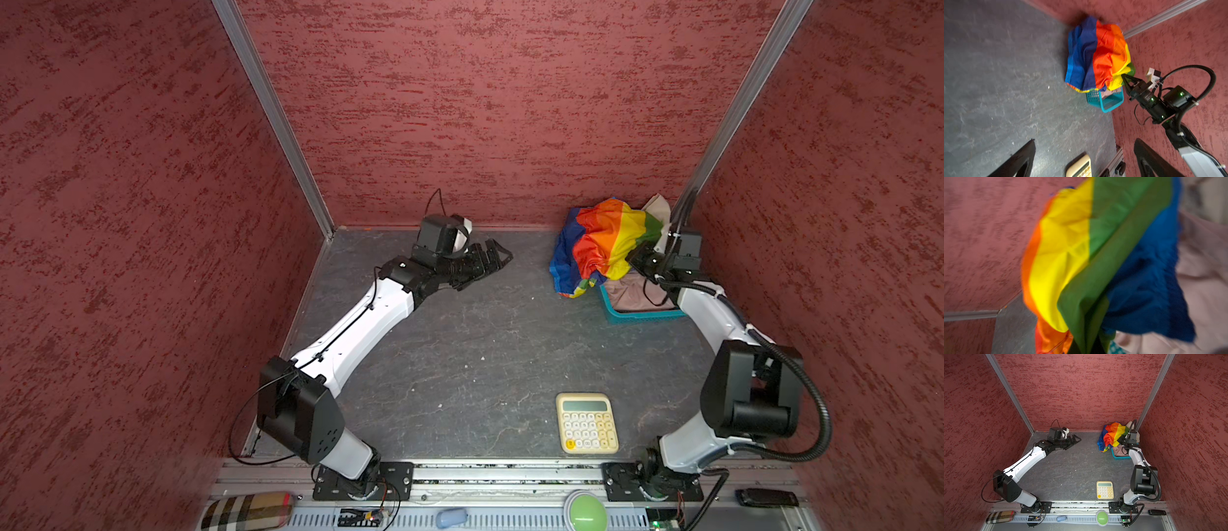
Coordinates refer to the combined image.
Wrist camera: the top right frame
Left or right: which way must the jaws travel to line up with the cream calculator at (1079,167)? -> left
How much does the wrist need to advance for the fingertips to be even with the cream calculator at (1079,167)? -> 0.157 m
